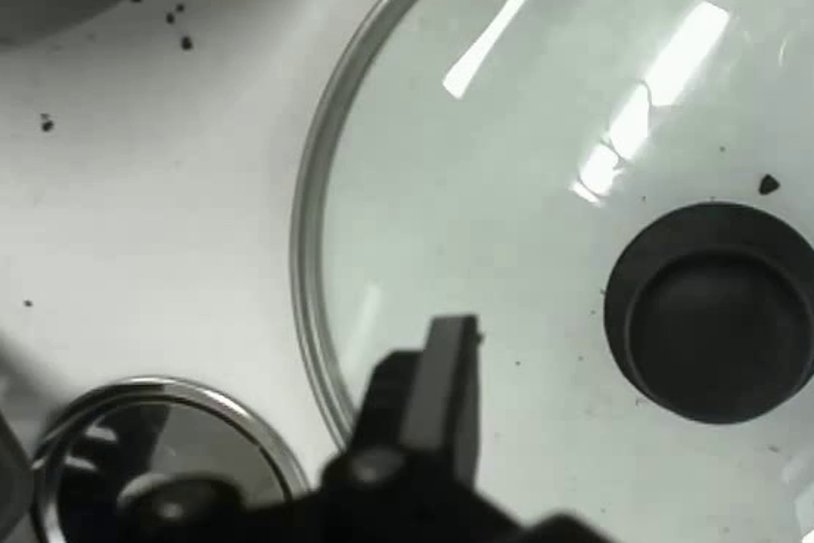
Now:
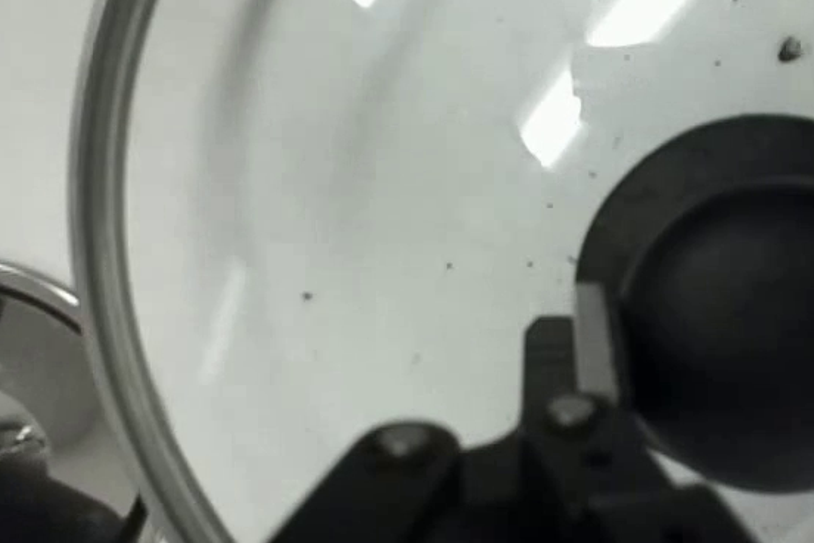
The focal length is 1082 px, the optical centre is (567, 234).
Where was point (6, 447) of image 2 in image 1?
hidden
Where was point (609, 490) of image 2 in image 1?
on the gripper
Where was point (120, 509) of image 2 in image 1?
out of view
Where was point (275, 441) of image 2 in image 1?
hidden
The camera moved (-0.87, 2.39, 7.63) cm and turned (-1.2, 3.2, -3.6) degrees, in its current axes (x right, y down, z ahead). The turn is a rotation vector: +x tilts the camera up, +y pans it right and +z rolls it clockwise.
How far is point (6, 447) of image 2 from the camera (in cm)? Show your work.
Match in image 1: hidden, so can't triangulate
Depth ~ 28.2 cm
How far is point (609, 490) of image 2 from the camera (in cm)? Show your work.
Match in image 1: it moves with the camera, so can't triangulate
Depth ~ 10.9 cm
